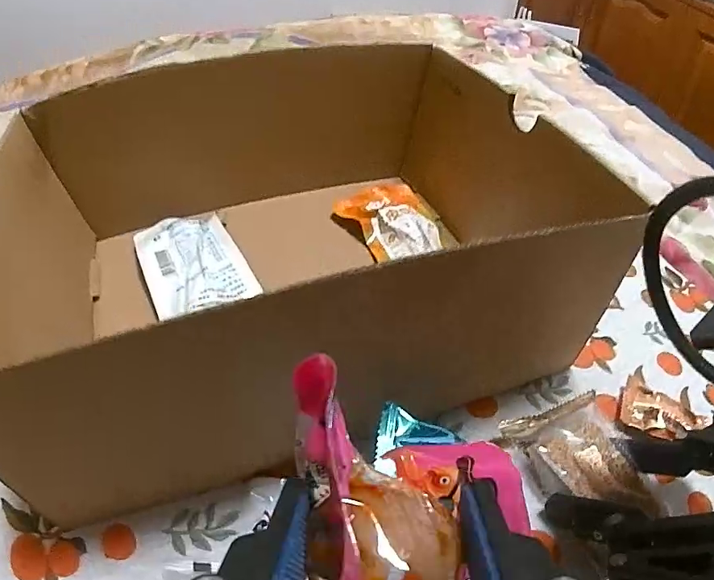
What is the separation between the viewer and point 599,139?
1.987 feet

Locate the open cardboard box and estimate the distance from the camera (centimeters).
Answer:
[268, 350], 16.0 centimeters

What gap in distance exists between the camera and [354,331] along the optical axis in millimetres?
171

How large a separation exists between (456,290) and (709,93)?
4.654 feet

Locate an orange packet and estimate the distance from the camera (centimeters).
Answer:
(397, 229), 34.5 centimeters

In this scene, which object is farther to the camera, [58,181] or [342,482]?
[58,181]

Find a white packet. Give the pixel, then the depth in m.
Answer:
(196, 265), 0.306 m

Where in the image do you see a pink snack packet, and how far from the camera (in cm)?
(373, 543), 10.4 cm

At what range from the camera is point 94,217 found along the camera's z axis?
33.8 centimetres

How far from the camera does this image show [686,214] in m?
0.481

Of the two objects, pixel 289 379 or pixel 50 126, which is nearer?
pixel 289 379

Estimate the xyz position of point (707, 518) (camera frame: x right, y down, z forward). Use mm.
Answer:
(132, 81, 137)

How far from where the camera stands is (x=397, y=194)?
1.257 feet

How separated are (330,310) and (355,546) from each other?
77 millimetres

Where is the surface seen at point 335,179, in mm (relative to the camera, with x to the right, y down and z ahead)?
(-18, -92, 406)

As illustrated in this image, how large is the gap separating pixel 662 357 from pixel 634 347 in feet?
0.075

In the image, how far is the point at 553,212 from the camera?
26.8 cm

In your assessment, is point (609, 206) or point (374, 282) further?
point (609, 206)

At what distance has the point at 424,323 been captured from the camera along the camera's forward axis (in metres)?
0.185

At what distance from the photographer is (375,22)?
852 millimetres

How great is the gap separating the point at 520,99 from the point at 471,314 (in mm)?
604
